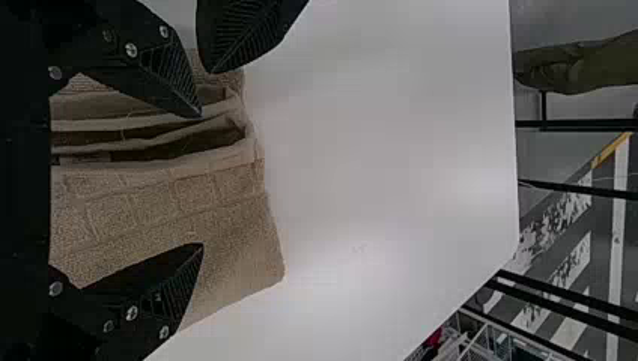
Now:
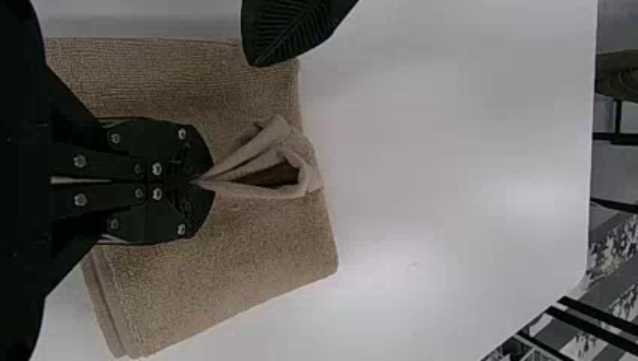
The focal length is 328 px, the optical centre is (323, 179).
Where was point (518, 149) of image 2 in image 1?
[451, 140]
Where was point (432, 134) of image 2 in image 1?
[369, 130]
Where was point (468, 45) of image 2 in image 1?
[396, 45]
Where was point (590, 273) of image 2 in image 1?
[531, 249]
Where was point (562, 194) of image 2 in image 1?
[493, 179]
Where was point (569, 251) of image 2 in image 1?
[504, 230]
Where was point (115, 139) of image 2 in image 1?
moved
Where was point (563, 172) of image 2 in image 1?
[493, 158]
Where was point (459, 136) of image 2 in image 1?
[395, 130]
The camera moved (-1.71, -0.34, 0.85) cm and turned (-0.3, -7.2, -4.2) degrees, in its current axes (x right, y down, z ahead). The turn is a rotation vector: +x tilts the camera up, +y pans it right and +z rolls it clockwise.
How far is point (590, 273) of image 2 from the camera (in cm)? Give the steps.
Same point in image 1: (531, 249)
Lens distortion: small
Corrected for the turn = (531, 249) rotated by (0.3, 7.2, 4.2) degrees = (587, 272)
Shift in x = 587 - 590 = -3 px, too small to triangulate
Depth by eye: about 256.1 cm
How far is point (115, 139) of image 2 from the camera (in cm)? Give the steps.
Same point in image 1: it moved, so can't triangulate
Depth by eye: about 13.5 cm
